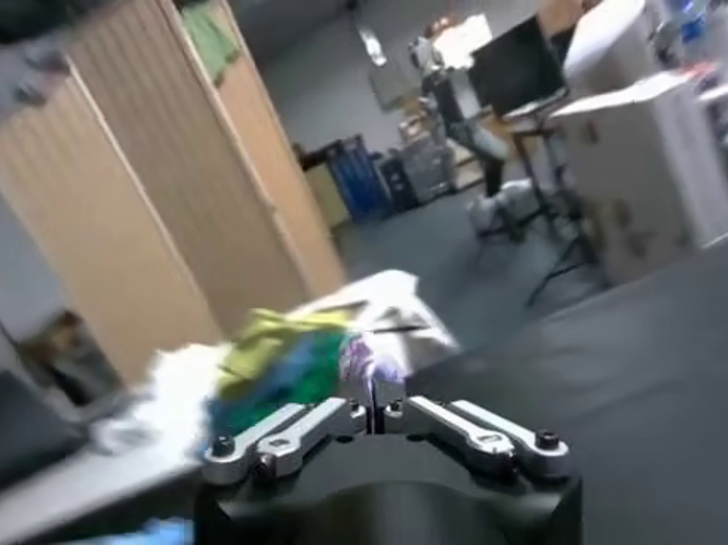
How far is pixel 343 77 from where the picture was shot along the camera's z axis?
5.992 meters

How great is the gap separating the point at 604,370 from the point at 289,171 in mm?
2116

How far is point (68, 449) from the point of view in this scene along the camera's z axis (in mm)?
1041

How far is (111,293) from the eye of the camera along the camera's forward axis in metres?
2.028

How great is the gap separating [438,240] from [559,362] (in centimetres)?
385.7

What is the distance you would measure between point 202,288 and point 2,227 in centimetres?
248.3

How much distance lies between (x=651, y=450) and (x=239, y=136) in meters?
1.898

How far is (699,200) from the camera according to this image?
4.214ft

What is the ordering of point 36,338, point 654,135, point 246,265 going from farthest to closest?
1. point 36,338
2. point 246,265
3. point 654,135

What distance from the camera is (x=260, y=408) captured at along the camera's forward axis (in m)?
0.706

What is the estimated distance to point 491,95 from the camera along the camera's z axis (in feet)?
7.092

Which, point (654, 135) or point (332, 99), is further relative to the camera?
point (332, 99)

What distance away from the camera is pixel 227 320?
228.1 centimetres

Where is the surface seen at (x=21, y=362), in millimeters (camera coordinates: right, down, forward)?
(-2473, 646, 3420)

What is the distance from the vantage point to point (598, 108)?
1.466 m

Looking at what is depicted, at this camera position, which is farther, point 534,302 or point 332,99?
point 332,99

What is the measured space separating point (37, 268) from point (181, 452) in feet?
12.334

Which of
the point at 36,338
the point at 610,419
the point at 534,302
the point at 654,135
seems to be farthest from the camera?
the point at 36,338

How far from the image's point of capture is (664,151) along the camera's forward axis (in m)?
1.269

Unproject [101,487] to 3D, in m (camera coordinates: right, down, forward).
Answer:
(-0.457, 0.375, 0.828)

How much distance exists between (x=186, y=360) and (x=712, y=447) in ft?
3.083

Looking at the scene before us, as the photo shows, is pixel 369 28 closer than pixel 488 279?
No

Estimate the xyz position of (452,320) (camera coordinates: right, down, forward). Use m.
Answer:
(0.497, 0.269, 2.747)
